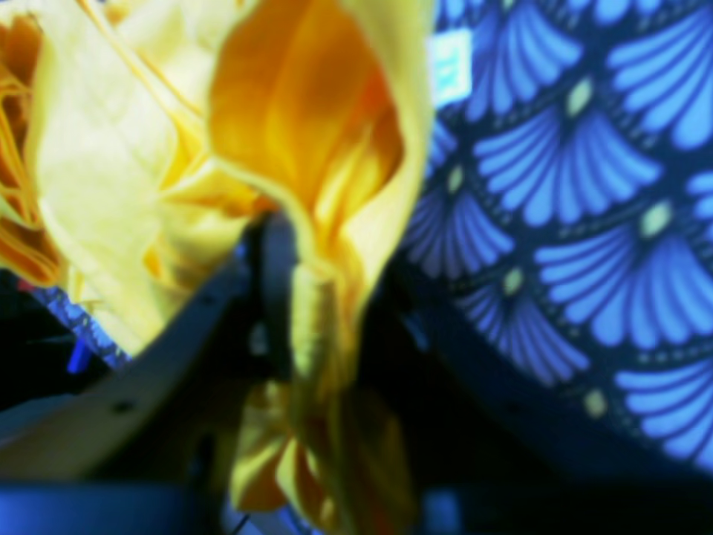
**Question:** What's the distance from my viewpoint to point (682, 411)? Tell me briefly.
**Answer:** 8.2 centimetres, roughly.

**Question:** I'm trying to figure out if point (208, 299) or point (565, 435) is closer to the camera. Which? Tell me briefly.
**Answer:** Looks like point (565, 435).

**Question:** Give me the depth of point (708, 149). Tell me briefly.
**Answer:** Somewhere near 7.5 centimetres.

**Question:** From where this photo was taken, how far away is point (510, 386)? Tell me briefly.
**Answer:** 6.4 centimetres or so.

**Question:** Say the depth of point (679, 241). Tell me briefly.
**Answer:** 7.9 centimetres, roughly.

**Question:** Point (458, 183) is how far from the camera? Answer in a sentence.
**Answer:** It's about 9.8 centimetres away.

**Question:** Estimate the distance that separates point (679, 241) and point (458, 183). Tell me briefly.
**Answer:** Roughly 4.3 centimetres in a straight line.

